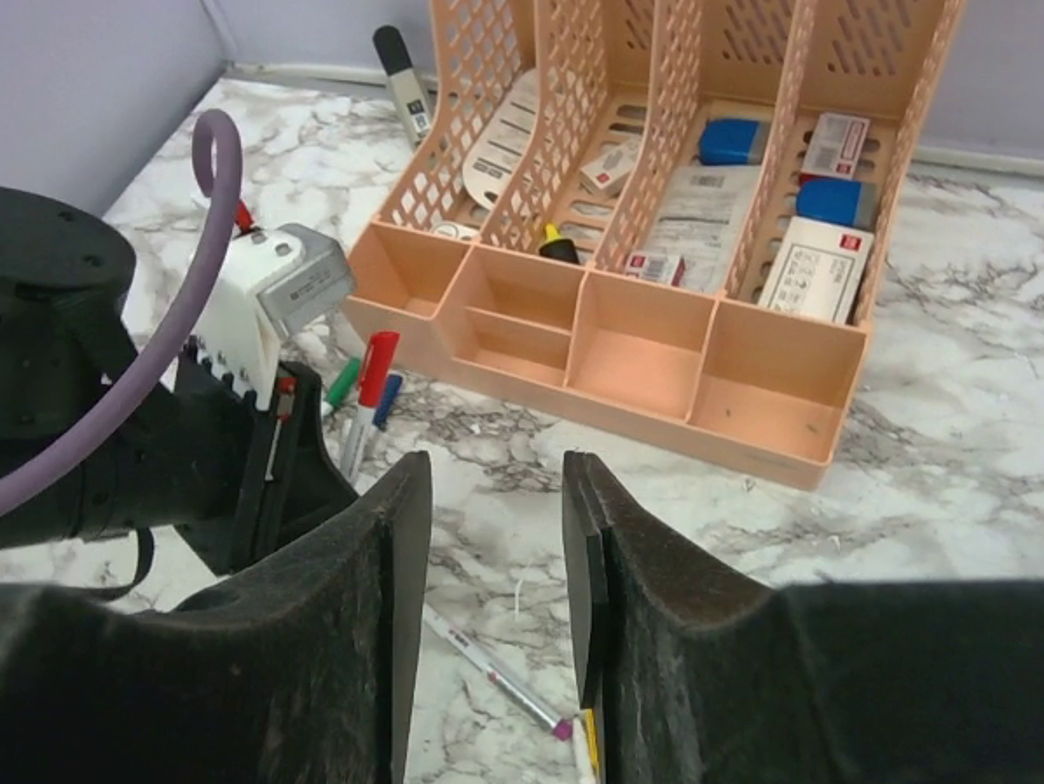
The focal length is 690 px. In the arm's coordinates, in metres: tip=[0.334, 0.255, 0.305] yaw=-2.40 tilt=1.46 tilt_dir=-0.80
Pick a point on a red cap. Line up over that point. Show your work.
Red cap: pixel (383, 343)
Spot straight below the gripper: (605, 684)
Gap right in the image: about -0.092 m
Gap up in the image: about 0.144 m
Image right, in the arm's axes = (cos(yaw), sin(yaw)) = (cos(-2.40), sin(-2.40)) = (-0.737, -0.675)
Image up, in the arm's axes = (-sin(yaw), cos(yaw)) = (0.675, -0.737)
Move = gap right * image right + gap up * image up = -0.092 * (-0.737, -0.675) + 0.144 * (0.675, -0.737) = (0.165, -0.044) m
Target = tip + move = (0.334, 0.255) + (0.165, -0.044) = (0.499, 0.211) m
Length of the move = sqrt(0.165^2 + (-0.044)^2) = 0.171 m
Lined up before the move (within 0.02 m)? 0.171 >= 0.02, so no
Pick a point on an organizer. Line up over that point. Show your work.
Organizer: pixel (493, 311)
Spot straight below the gripper: (605, 684)
Gap right in the image: about -0.060 m
Gap up in the image: about 0.246 m
Image right, in the arm's axes = (cos(yaw), sin(yaw)) = (cos(-2.40), sin(-2.40)) = (-0.737, -0.675)
Image up, in the arm's axes = (-sin(yaw), cos(yaw)) = (0.675, -0.737)
Move = gap right * image right + gap up * image up = -0.060 * (-0.737, -0.675) + 0.246 * (0.675, -0.737) = (0.210, -0.141) m
Target = tip + move = (0.334, 0.255) + (0.210, -0.141) = (0.544, 0.114) m
Length of the move = sqrt(0.210^2 + (-0.141)^2) = 0.253 m
Lined up before the move (within 0.02 m)? 0.253 >= 0.02, so no
